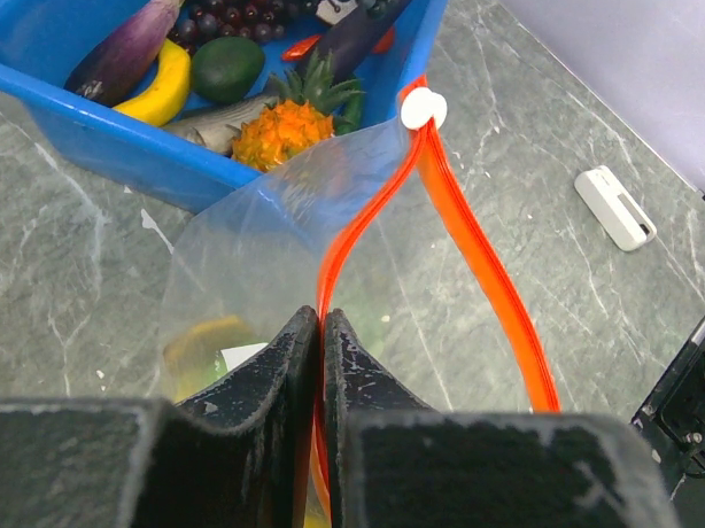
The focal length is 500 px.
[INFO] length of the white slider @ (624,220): 0.10 m.
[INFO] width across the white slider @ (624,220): 0.05 m.
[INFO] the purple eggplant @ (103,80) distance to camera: 0.43 m.
